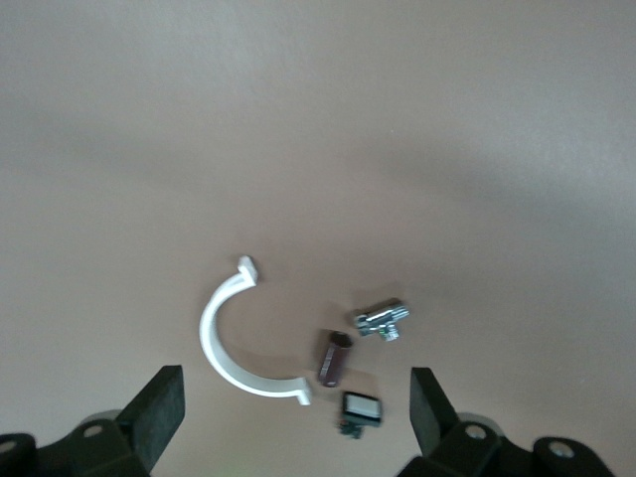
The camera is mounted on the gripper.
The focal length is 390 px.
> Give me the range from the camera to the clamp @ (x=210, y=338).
Roughly 450 millimetres
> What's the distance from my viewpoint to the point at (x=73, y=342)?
Roughly 482 millimetres
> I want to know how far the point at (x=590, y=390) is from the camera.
Roughly 477 millimetres
